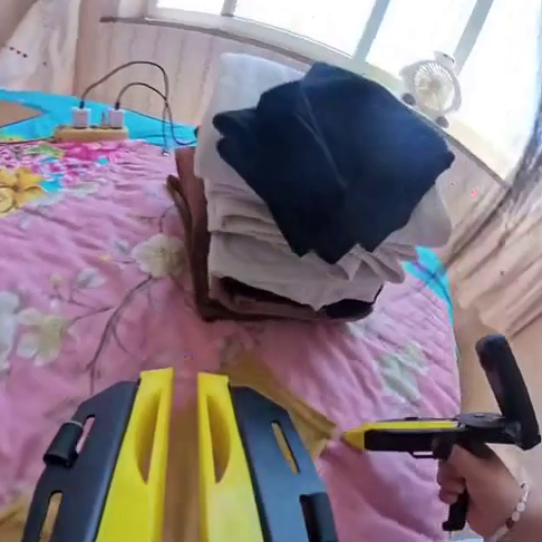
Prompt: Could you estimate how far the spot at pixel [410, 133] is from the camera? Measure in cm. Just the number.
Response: 39.2

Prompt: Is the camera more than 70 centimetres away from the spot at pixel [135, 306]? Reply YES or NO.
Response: NO

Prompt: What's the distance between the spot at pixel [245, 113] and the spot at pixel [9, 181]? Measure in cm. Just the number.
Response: 57.3

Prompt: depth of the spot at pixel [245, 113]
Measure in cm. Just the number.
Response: 29.6

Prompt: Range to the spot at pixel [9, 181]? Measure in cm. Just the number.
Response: 53.0

